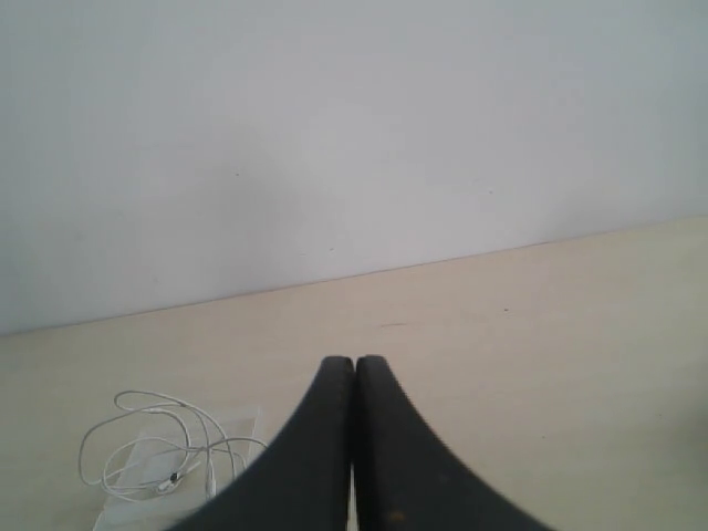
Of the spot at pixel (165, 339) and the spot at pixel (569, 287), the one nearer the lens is the spot at pixel (569, 287).
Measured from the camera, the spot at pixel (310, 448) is 8.0 centimetres away.
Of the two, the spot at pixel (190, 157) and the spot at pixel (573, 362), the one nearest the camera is the spot at pixel (573, 362).
